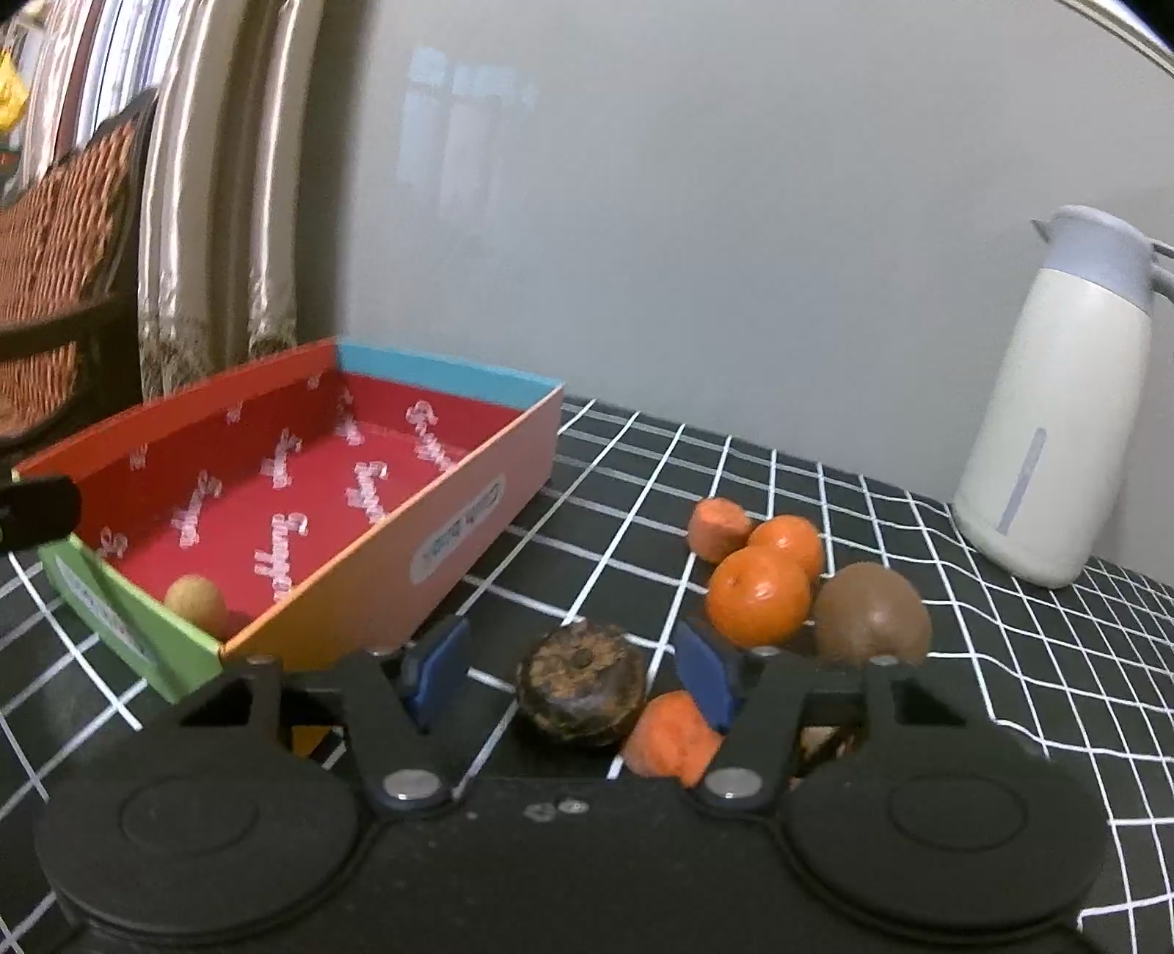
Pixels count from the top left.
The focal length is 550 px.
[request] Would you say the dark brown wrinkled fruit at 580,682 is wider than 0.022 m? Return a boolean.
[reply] true
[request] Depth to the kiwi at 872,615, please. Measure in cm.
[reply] 18.3
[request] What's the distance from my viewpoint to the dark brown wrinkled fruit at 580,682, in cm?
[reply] 15.9
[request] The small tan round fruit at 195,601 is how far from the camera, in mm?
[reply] 151
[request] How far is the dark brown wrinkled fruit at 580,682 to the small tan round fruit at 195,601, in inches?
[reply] 5.2
